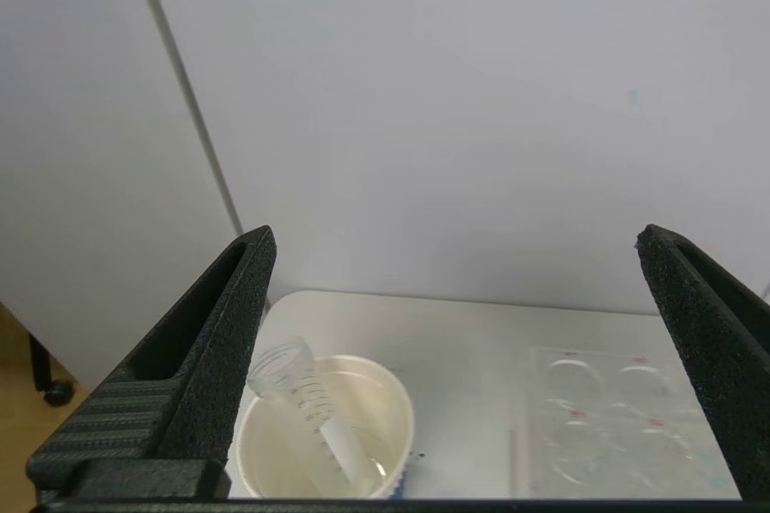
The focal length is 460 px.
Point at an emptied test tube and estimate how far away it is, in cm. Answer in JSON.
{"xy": [285, 383], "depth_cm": 23.9}
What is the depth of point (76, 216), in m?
0.414
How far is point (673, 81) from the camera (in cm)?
24.8
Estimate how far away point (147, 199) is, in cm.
36.9
